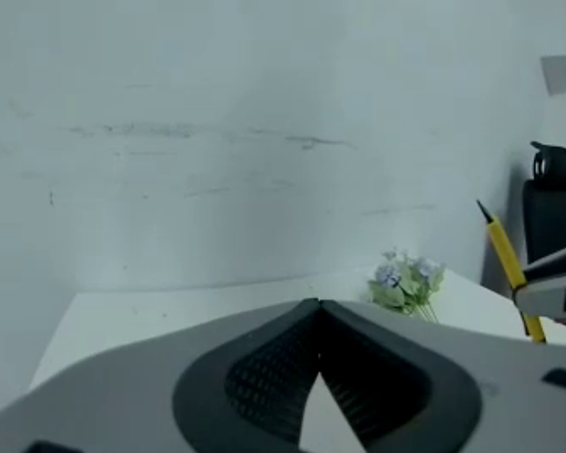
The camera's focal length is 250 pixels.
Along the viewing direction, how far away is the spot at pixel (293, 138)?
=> Approximately 45.9 cm
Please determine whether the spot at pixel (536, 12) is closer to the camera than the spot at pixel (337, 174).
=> No
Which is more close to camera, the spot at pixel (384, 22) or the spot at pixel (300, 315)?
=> The spot at pixel (300, 315)
